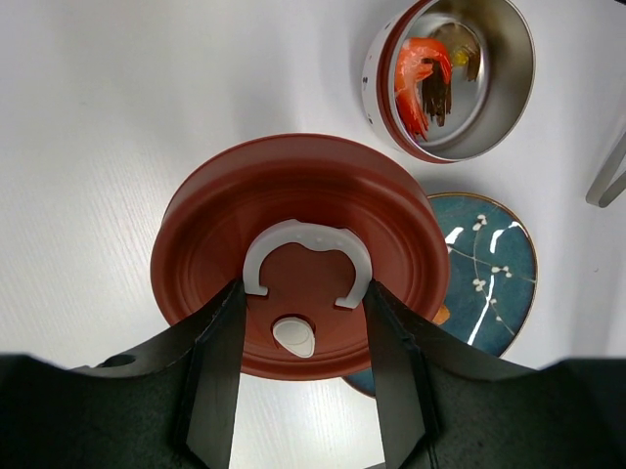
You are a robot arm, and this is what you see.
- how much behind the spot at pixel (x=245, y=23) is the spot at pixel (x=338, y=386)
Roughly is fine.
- 13 cm
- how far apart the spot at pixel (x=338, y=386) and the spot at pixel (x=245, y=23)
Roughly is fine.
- 34 cm
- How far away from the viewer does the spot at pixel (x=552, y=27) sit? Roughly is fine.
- 31 cm
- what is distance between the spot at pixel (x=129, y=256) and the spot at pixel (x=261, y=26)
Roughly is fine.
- 20 cm
